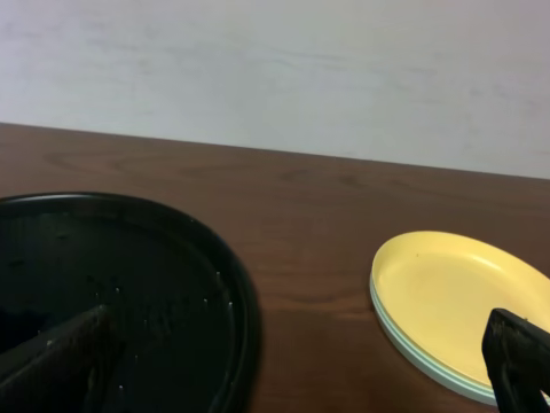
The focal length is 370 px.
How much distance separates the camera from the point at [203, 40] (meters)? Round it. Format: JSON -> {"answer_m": 0.52}
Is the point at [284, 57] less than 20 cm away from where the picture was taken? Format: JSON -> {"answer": false}
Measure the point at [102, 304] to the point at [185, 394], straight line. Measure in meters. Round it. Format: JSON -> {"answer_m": 0.11}
